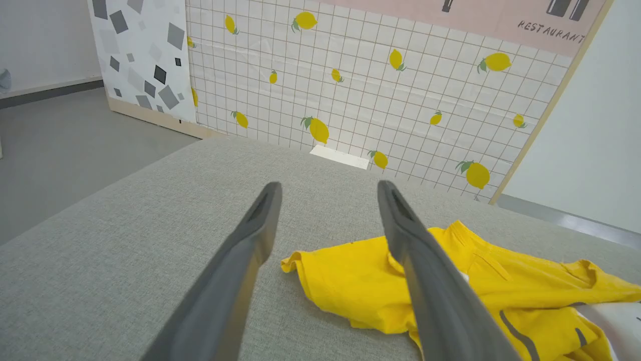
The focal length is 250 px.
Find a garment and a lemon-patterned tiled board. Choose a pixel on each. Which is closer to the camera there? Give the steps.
Garment: pixel (528, 287), depth ≈ 22.2 cm
Lemon-patterned tiled board: pixel (421, 97), depth ≈ 77.5 cm
Comparison: 22.2 < 77.5
Closer: garment
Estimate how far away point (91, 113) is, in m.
1.182
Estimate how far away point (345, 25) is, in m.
0.748
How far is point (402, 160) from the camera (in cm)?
88.7
